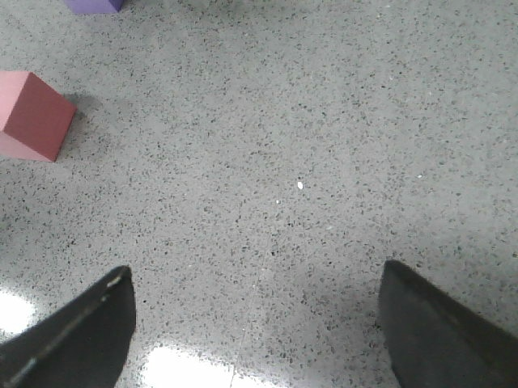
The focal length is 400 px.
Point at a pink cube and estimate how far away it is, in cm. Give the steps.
Location: (36, 115)
Opposite edges: (38, 77), (38, 159)
Size in pixels = 159 - 77 = 82 px
Physical size ≈ 7.4 cm
Depth = focal length × physical size / size in pixels = 400 × 7.4 / 82 = 36.1 cm
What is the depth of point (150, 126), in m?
0.361
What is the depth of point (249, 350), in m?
0.267
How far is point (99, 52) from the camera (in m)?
0.415
